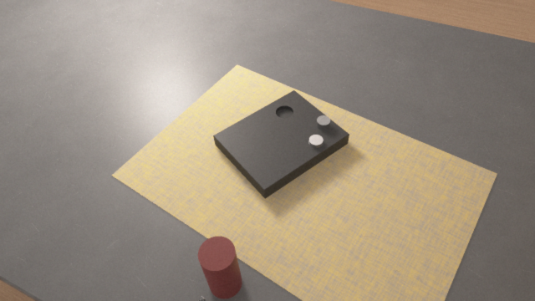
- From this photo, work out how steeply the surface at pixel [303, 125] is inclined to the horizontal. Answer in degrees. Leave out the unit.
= 0
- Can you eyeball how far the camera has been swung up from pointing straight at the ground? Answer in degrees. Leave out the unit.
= 40
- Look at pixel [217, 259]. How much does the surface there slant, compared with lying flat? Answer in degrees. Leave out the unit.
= 0
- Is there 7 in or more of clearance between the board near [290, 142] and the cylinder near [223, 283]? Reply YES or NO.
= NO
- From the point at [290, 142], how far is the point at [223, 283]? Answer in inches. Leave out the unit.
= 8
